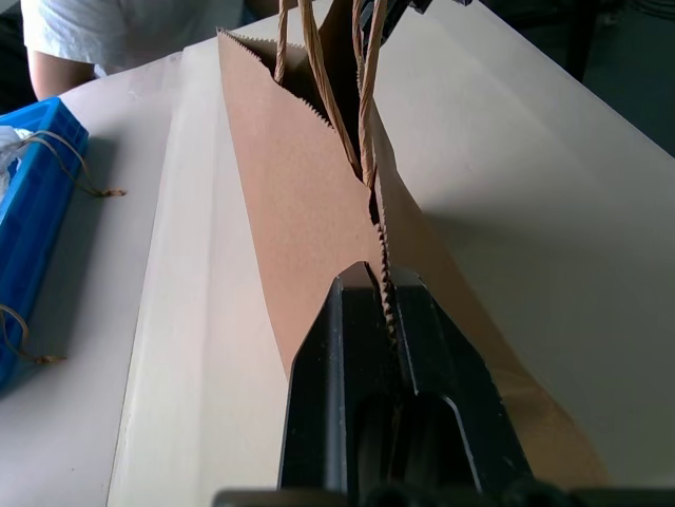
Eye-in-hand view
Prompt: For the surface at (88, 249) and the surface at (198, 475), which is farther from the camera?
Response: the surface at (88, 249)

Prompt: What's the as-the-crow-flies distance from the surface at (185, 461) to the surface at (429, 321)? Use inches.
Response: 8.0 inches

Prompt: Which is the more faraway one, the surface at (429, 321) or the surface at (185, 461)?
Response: the surface at (185, 461)

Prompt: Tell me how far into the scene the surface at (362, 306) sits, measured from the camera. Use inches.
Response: 2.8 inches

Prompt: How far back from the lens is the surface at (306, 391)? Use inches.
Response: 2.4 inches

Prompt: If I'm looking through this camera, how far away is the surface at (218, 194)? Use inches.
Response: 13.9 inches

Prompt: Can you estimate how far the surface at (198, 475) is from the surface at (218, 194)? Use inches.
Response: 8.6 inches

